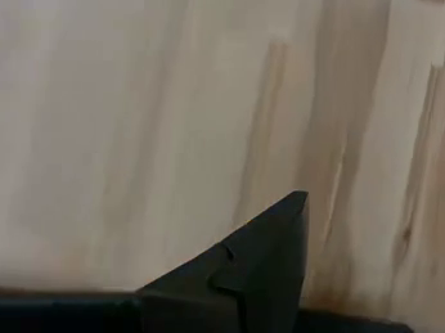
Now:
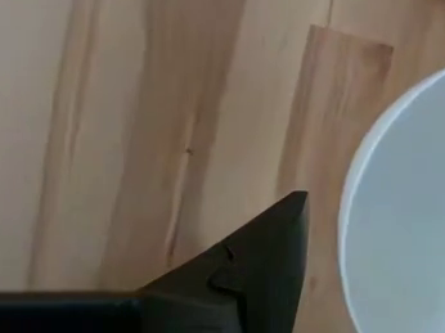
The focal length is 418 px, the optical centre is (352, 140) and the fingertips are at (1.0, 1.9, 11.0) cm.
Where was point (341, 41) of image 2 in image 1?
out of view
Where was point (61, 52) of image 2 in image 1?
[258, 91]
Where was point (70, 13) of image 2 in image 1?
[265, 65]
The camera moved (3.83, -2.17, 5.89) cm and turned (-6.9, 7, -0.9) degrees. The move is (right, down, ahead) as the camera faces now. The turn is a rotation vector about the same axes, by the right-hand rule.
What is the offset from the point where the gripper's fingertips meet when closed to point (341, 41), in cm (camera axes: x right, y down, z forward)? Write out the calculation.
Match in image 1: out of view, so can't triangulate
Depth by eye ≈ 20.4 cm
Right of the camera = (x − centre x) × depth ÷ focal length = (341 − 352) × 20.4 ÷ 418 = -0.5 cm
Down from the camera = (y − centre y) × depth ÷ focal length = (41 − 140) × 20.4 ÷ 418 = -4.8 cm
Offset = (right, down, depth) − fingertips = (-0.5, -4.8, 20.4) − (1.0, 1.9, 11.0) = (-1.5, -6.7, 9.4) cm
Would the fingertips close on that exact spot? no
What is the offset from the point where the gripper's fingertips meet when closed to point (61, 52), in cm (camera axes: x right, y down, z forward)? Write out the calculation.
Match in image 1: (258, 91)
Lens distortion: small
With the camera's turn undone = (258, 91) rotated by (6.9, -7, 0.9) degrees = (201, 34)
Shift in x = 201 − 61 = 140 px
Pixels from centre = 201 − 352 = -151 px
Depth = (focal length × move right − pixels from centre × move ahead) ÷ shift = (418 × 3.83 − (-151) × 5.89) ÷ 140 = (1600.94 − (-889.39)) ÷ 140 = 2490.33 ÷ 140 = 17.8 cm
Right of the camera ≈ -12.6 cm
Down from the camera ≈ -3.8 cm
Offset = (right, down, depth) − fingertips = (-12.6, -3.8, 17.8) − (1.0, 1.9, 11.0) = (-13.6, -5.7, 6.8) cm
Would the fingertips close on that exact spot? no
